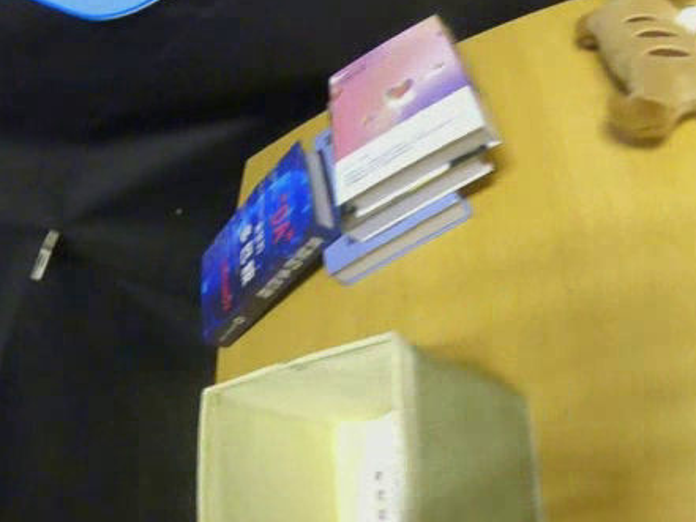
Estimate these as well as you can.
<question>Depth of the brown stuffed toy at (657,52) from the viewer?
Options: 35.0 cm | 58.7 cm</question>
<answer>35.0 cm</answer>
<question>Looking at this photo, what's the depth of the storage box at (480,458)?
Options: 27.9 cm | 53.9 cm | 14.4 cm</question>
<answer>27.9 cm</answer>
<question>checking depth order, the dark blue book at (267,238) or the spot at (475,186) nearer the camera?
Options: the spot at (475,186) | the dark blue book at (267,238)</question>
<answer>the spot at (475,186)</answer>
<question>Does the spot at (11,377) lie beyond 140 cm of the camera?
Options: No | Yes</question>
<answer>No</answer>
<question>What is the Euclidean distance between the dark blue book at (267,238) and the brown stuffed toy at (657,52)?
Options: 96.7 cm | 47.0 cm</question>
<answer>47.0 cm</answer>
